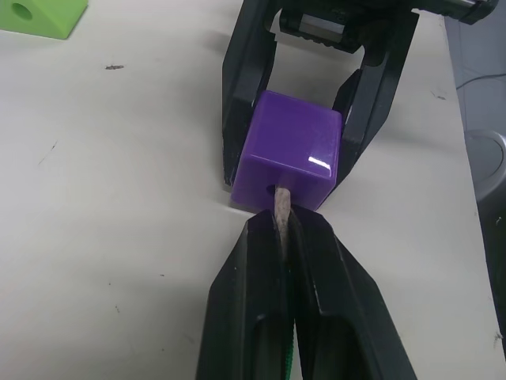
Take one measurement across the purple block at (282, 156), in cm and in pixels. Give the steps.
Physical span ≈ 2.8 cm
Edge pixels: (244, 145), (337, 173)
Span in the image = sqrt((337 - 244)^2 + (173 - 145)^2) = 97 px
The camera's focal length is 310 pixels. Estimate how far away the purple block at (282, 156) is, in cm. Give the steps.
Depth = focal length * physical span / span in the image = 310 * 2.8 / 97 = 8.9 cm
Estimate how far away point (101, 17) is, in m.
0.147
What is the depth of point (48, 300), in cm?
8.7
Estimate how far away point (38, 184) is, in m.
0.103
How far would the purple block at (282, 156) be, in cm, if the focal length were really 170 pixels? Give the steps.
Depth = focal length * physical span / span in the image = 170 * 2.8 / 97 = 4.9 cm
